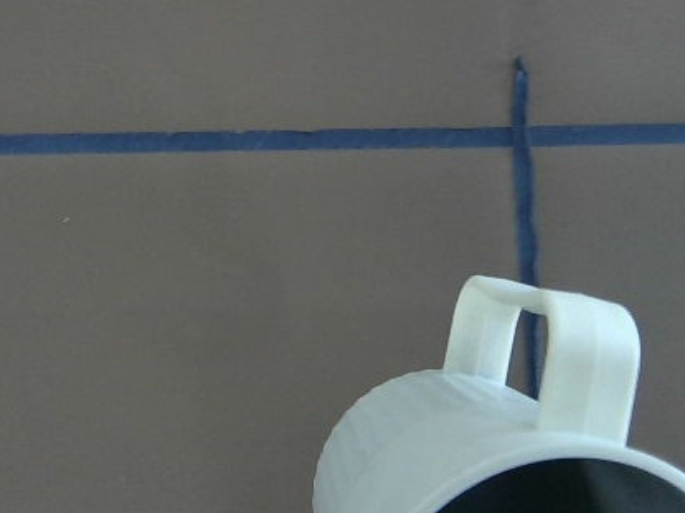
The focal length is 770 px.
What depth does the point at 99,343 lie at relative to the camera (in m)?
0.35

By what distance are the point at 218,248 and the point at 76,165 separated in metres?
0.08

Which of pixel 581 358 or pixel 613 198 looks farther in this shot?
pixel 613 198

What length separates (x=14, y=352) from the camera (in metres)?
0.35

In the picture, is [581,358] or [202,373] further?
[202,373]

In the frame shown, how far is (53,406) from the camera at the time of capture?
34.7 centimetres

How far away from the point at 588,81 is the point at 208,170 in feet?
0.60

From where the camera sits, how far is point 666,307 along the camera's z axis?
0.37 metres

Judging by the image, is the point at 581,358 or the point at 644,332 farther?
the point at 644,332

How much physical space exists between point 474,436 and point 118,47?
25.6 cm

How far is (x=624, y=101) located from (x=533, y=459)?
241 mm

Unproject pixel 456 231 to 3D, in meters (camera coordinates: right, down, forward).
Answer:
(0.053, -0.012, 0.363)

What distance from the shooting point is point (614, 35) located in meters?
0.37

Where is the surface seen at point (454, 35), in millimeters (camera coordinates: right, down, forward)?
(53, -105, 365)

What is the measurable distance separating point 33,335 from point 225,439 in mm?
100

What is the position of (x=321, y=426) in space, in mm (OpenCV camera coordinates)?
(-10, 78, 356)

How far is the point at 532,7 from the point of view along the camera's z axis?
0.37 meters

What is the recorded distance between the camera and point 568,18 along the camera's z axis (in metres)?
0.37

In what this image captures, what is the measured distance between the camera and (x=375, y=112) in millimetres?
362

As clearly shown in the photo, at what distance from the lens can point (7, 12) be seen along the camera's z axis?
0.35 m

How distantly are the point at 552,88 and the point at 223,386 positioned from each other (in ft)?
0.68
